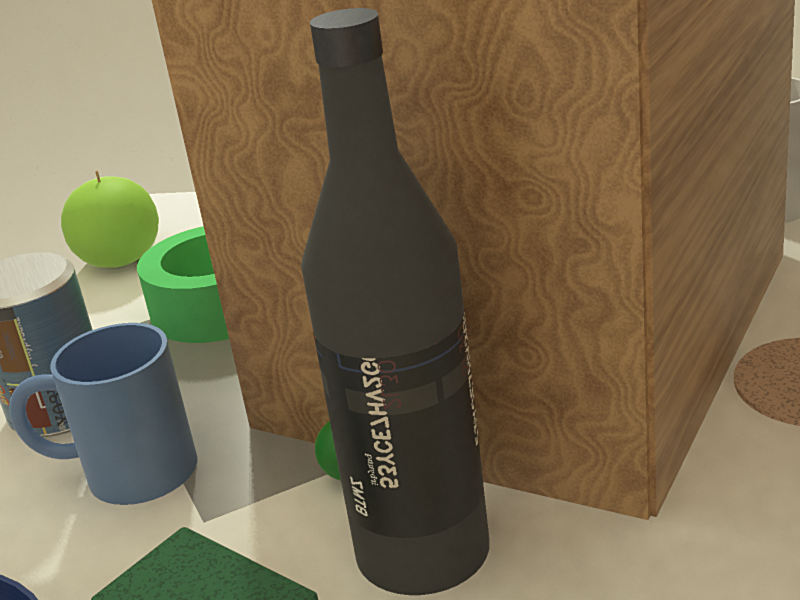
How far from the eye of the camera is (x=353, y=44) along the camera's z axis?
479mm

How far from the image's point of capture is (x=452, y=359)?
54.5cm

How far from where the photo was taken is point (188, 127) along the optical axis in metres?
0.651

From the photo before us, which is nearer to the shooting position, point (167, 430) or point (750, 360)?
point (167, 430)

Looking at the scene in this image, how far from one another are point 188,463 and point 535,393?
23.4 centimetres

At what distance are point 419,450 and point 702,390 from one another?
222 mm

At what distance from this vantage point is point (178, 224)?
1071mm

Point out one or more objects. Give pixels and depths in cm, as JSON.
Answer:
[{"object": "can", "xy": [37, 330], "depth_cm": 73.7}, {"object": "bottle", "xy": [390, 334], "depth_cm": 52.2}]

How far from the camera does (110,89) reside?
3.669 meters

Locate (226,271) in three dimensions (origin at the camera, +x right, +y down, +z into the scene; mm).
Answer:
(-107, -18, 694)

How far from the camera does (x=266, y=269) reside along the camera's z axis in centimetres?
67.7

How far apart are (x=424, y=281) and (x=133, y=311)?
1.547ft

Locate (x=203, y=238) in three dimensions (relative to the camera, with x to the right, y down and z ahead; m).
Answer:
(-0.162, -0.051, 0.926)

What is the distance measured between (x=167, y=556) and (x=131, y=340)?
16.6 cm

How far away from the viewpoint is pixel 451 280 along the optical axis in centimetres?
53.1

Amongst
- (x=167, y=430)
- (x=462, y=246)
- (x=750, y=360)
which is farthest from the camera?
(x=750, y=360)

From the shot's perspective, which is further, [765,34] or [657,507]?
[765,34]

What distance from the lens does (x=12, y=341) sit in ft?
2.416
